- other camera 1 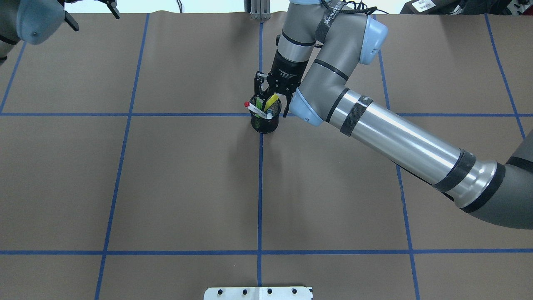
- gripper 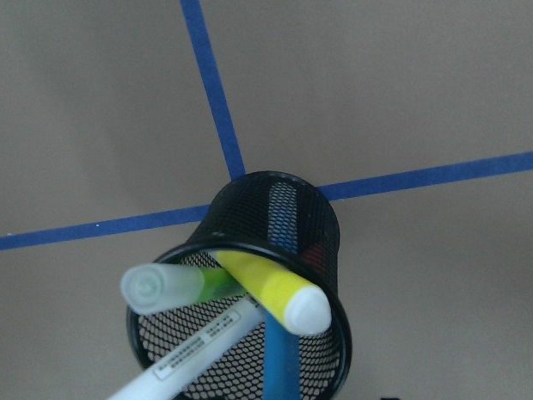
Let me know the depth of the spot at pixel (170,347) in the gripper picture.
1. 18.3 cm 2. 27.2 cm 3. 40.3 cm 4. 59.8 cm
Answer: 1
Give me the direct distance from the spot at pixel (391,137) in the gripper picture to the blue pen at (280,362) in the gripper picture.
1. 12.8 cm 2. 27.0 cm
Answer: 1
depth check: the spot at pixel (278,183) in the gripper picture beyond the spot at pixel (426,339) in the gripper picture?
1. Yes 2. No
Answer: 2
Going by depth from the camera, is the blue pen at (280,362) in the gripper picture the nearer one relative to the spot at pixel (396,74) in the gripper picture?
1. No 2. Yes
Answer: 2
